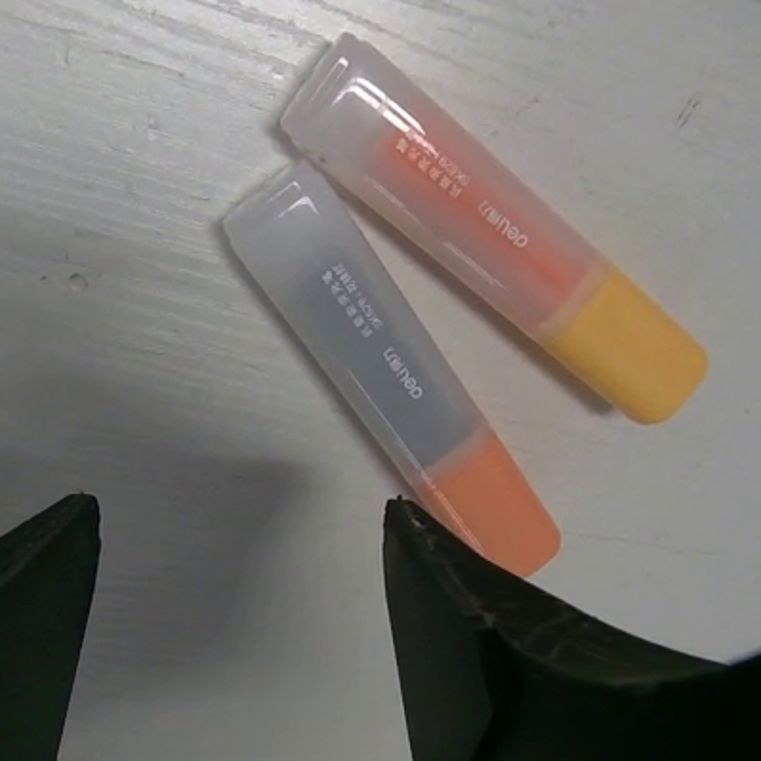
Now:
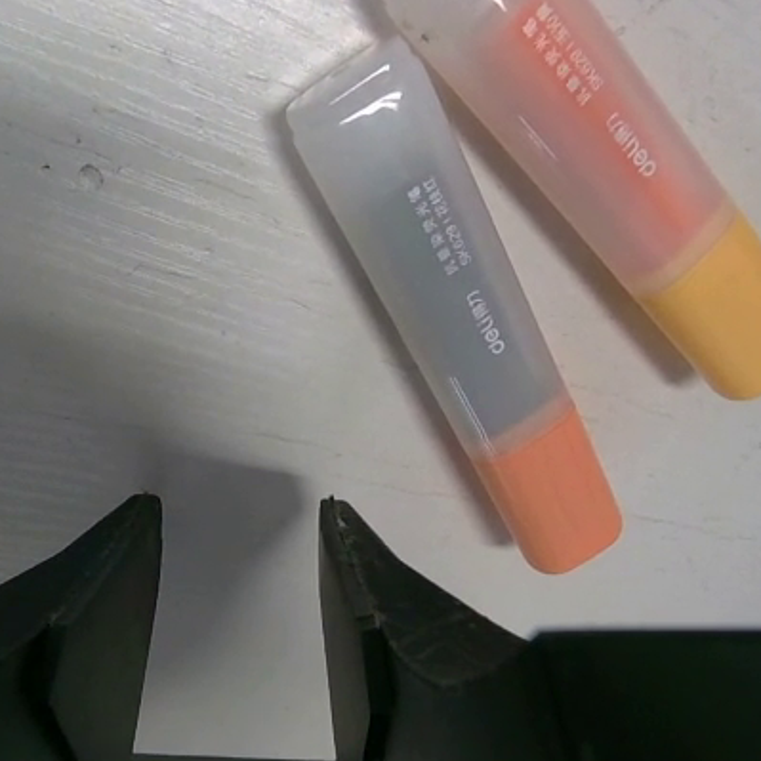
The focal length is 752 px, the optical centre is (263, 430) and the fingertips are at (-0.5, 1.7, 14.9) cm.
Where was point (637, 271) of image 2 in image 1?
[533, 322]
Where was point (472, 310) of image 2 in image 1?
[389, 364]
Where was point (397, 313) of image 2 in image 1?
[330, 371]
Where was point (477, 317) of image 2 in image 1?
[395, 369]
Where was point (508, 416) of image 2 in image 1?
[436, 449]
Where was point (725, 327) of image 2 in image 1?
[619, 362]
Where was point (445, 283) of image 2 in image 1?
[363, 344]
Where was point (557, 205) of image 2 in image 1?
[455, 274]
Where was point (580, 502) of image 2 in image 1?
[516, 522]
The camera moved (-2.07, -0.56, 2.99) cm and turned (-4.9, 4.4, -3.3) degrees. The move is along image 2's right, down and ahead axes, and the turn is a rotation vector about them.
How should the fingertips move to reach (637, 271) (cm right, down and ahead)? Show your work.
Same point in image 1: (533, 322)
Lens distortion: small
Corrected for the turn = (533, 322) rotated by (4.9, -4.4, 3.3) degrees = (480, 273)
Parallax in x = 480 - 637 = -157 px
Pixels from centre = 480 - 263 = 217 px
Depth = (focal length * move right - pixels from centre * move ahead) / parallax = (752 * (-2.07) - 217 * 2.99) / (-157) = (-1556.64 - 648.83) / (-157) = -2205.47 / (-157) = 14.0 cm
Right of the camera = (x - centre x) * depth / focal length = (637 - 263) * 14.0 / 752 = 7.0 cm
Down from the camera = (y - centre y) * depth / focal length = (271 - 430) * 14.0 / 752 = -3.0 cm
Offset = (right, down, depth) - fingertips = (7.0, -3.0, 14.0) - (-0.5, 1.7, 14.9) = (7.5, -4.7, -0.9) cm
Between the fingers? no
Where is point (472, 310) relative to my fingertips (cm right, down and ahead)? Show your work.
Same point in image 1: (389, 364)
Lens distortion: small
Corrected for the turn = (389, 364) rotated by (4.9, -4.4, 3.3) degrees = (337, 305)
Parallax in x = 337 - 472 = -135 px
Pixels from centre = 337 - 263 = 74 px
Depth = (focal length * move right - pixels from centre * move ahead) / parallax = (752 * (-2.07) - 74 * 2.99) / (-135) = (-1556.64 - 221.26) / (-135) = -1777.9 / (-135) = 13.2 cm
Right of the camera = (x - centre x) * depth / focal length = (472 - 263) * 13.2 / 752 = 3.7 cm
Down from the camera = (y - centre y) * depth / focal length = (310 - 430) * 13.2 / 752 = -2.1 cm
Offset = (right, down, depth) - fingertips = (3.7, -2.1, 13.2) - (-0.5, 1.7, 14.9) = (4.2, -3.8, -1.7) cm
Between the fingers? no
